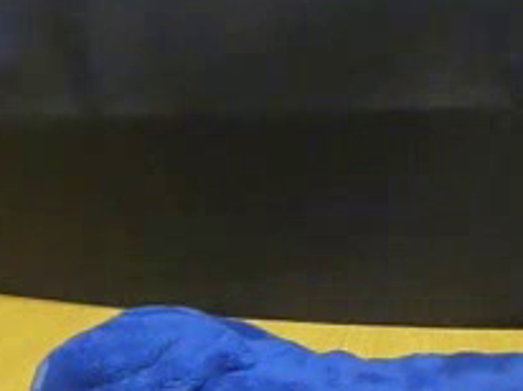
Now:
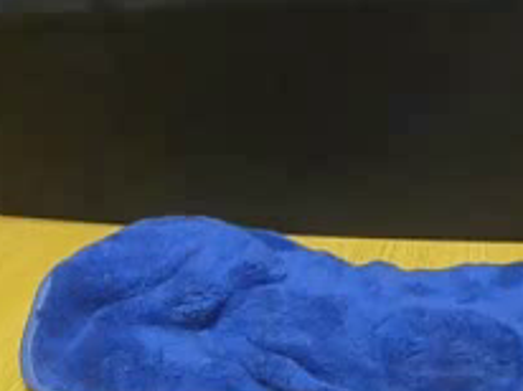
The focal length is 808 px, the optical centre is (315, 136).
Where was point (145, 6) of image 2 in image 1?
[131, 109]
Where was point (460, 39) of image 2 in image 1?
[415, 146]
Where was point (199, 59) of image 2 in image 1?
[179, 159]
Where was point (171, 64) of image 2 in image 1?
[153, 163]
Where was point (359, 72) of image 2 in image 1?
[323, 174]
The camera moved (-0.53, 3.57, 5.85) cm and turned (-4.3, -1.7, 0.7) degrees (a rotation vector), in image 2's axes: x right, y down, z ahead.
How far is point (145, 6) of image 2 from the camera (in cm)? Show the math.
Match in image 1: (131, 109)
Lens distortion: too large to triangulate
Depth by eye: about 54.4 cm
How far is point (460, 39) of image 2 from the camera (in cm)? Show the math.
Match in image 1: (415, 146)
Lens distortion: too large to triangulate
Depth by eye: about 51.4 cm
